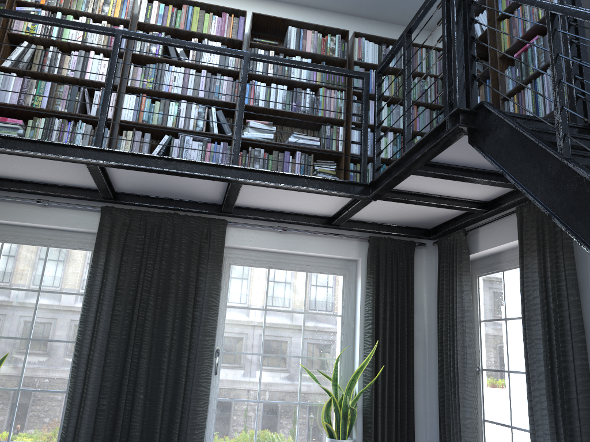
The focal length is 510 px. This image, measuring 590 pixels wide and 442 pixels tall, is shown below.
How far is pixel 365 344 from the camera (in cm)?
398

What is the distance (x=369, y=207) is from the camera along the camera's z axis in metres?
3.83

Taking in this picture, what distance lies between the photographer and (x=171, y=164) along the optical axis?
3138 mm

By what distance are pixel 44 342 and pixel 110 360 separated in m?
0.58

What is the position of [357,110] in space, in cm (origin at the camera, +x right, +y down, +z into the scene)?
(52, -75, 427)

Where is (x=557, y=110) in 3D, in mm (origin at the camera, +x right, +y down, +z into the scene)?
(902, -309, 1755)

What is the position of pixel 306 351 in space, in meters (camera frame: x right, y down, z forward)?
(0.09, 1.20, 4.06)

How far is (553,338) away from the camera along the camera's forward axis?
2715 millimetres

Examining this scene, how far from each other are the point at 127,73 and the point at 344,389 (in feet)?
10.1

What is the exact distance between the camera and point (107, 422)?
343 cm

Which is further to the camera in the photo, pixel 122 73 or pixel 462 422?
pixel 122 73

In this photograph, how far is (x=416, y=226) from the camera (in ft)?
14.0

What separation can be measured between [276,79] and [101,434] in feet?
9.52

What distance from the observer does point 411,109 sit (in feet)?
9.66

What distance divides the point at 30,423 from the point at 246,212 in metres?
2.12

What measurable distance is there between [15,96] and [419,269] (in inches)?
134

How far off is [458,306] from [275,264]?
4.76 ft

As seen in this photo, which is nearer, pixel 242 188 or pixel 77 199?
pixel 242 188

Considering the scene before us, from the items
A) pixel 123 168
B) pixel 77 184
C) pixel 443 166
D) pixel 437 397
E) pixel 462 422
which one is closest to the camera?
pixel 443 166

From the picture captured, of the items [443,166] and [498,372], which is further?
[498,372]

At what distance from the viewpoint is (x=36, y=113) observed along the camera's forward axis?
12.4 ft

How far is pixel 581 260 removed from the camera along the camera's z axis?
272 cm

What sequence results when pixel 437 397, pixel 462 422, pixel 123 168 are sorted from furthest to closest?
pixel 437 397
pixel 462 422
pixel 123 168
